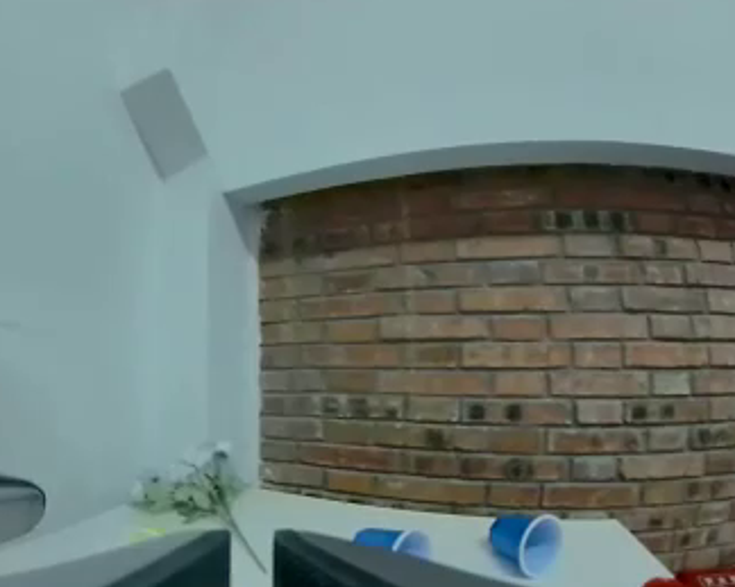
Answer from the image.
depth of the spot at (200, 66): 28.3 inches
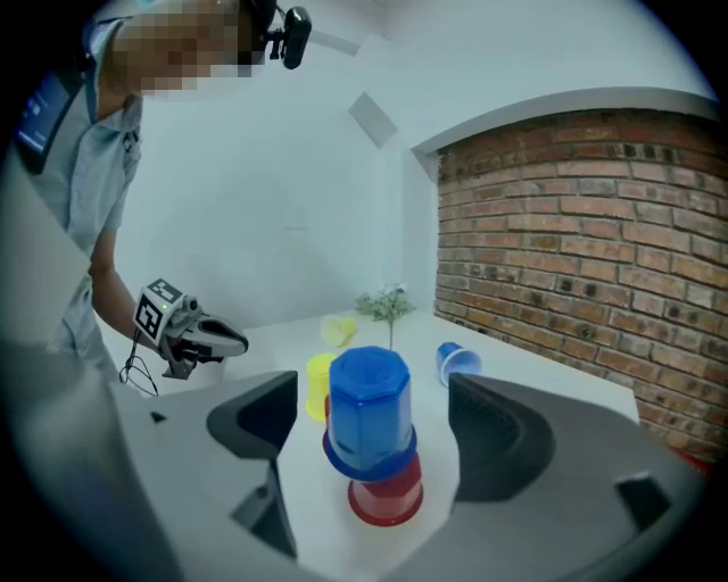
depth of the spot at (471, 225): 23.0 inches
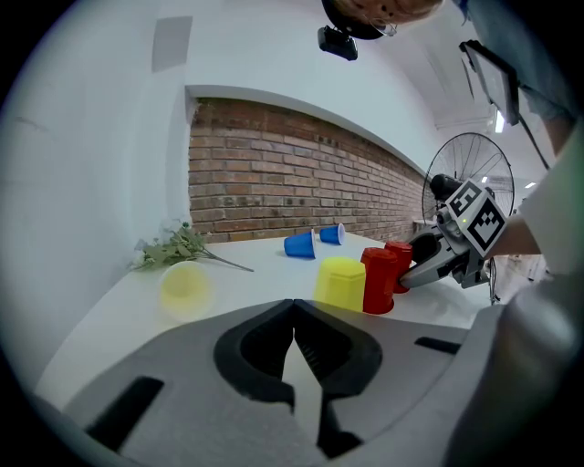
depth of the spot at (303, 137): 28.3 inches
